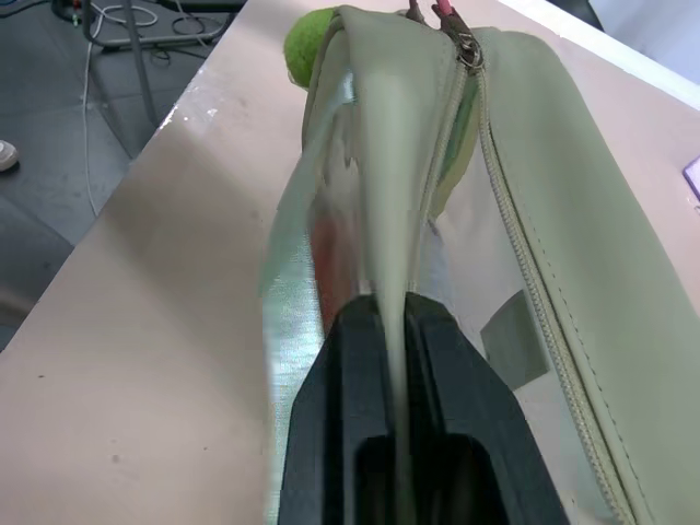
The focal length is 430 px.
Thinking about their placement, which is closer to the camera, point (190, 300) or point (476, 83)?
point (476, 83)

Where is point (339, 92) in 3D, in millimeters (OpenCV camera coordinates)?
(-1, -49, 125)

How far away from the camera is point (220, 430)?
19.5 centimetres

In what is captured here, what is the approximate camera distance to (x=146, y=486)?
0.574 ft

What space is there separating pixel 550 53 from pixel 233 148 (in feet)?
0.676

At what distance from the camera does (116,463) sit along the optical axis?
0.576 feet

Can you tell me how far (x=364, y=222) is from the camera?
9.9cm

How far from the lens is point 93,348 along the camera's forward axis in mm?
196

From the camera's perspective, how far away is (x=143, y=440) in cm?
18.3

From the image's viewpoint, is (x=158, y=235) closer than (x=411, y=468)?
No

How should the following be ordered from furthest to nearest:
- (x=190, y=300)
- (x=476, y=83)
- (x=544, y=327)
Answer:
1. (x=190, y=300)
2. (x=476, y=83)
3. (x=544, y=327)

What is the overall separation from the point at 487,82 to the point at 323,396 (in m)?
0.103

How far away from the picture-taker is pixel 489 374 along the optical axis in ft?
0.225

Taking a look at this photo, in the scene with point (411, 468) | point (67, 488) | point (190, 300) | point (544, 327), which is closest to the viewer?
point (411, 468)

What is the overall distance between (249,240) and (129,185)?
0.075 m

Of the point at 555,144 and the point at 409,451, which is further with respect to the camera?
the point at 555,144

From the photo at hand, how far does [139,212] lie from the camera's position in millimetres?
241

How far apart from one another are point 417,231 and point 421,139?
0.082 feet

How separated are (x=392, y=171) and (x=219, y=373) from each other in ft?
0.492

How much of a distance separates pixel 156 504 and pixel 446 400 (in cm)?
16.2

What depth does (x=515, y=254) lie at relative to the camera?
0.105 meters

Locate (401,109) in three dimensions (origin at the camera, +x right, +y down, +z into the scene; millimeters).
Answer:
(14, -37, 104)

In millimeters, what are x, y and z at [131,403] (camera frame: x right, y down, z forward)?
(-93, 62, 189)
